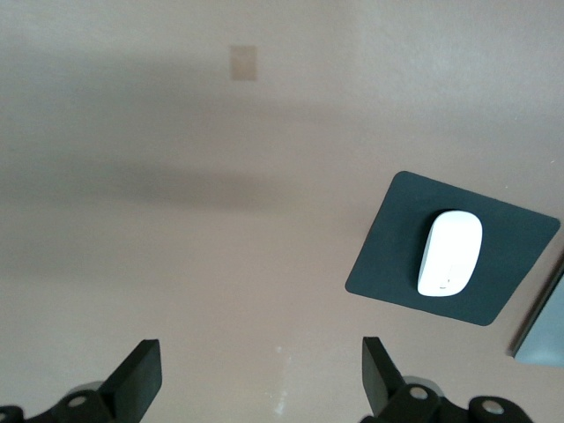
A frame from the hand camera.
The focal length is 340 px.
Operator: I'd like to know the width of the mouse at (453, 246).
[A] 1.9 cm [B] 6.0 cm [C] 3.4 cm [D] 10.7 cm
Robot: [B]
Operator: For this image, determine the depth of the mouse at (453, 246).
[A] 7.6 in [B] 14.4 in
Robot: [B]
